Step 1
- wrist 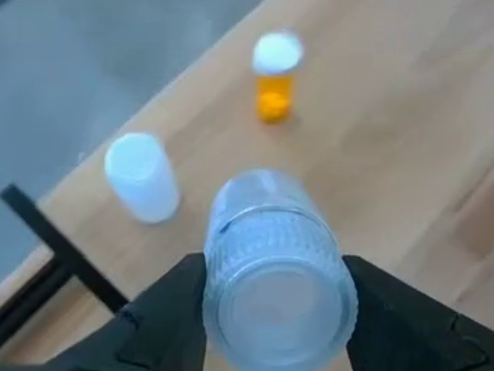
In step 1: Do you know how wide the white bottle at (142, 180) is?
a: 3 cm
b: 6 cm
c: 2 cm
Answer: a
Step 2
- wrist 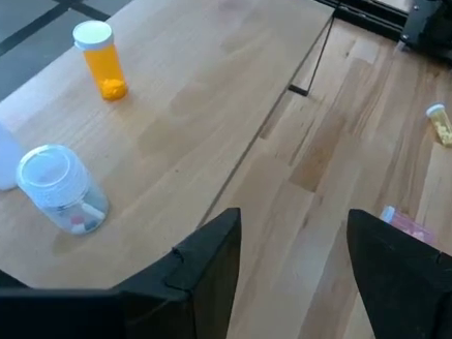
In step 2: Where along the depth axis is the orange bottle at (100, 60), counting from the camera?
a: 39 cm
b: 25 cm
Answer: b
